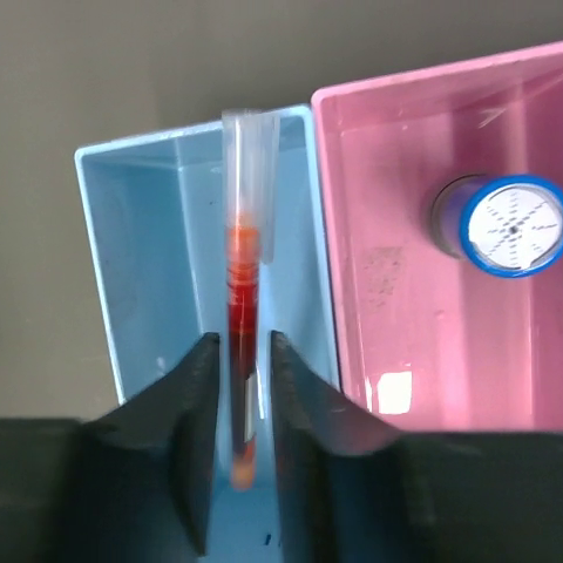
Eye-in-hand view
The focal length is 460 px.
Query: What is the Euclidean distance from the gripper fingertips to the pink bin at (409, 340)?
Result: 8.2 centimeters.
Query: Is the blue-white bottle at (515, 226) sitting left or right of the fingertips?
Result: Right.
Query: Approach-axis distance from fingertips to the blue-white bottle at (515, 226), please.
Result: 0.5 centimeters.
